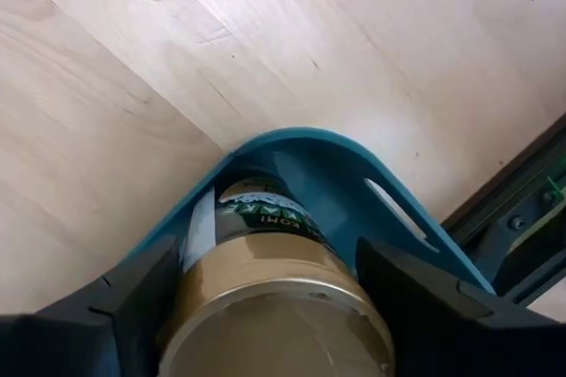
- How much further along its pointing direction must the tool tip go to reach the level of the blue bin at (321, 173)? (in millimetres) A rough figure will do. Spell it out.
- ninety millimetres
- What's the distance from the claw tips to the tan-topped jar at (274, 305)? (in millimetres) A rough figure will do. Spell it out.
- thirty-seven millimetres
- Is the gripper pointing at the blue bin at (321, 173) tightly enough, meaning within 26 millimetres? Return a boolean.
- false
